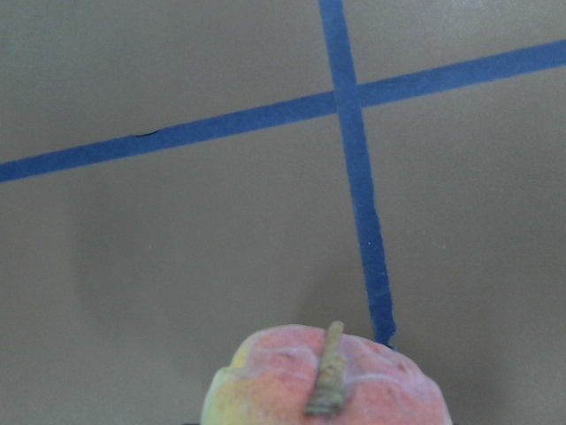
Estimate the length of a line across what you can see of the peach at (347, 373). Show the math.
Actual size ~ 7.3 cm
Opposite edges: (217, 373), (422, 373)
Apparent size = 422 - 217 = 205 px
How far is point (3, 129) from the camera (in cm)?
21.4
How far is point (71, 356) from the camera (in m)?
0.20
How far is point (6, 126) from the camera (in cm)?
21.3
